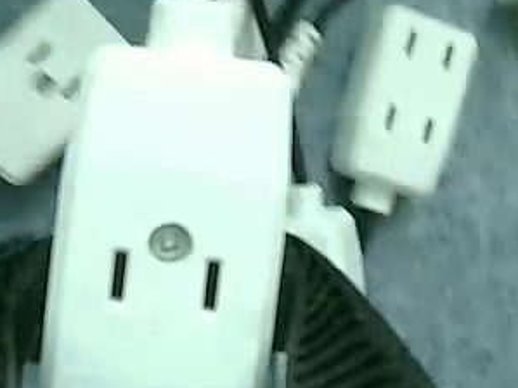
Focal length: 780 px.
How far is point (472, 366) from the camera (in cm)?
23.0
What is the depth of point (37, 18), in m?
0.202
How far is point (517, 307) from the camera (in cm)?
23.4
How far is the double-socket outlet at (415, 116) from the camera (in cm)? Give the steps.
Actual size: about 3.2 cm
Opposite edges: (343, 93), (456, 130)
Apparent size = sqrt((456 - 343)^2 + (130 - 93)^2) = 119 px
Distance from the camera = focal length * actual size / apparent size = 780 * 3.2 / 119 = 21.0 cm
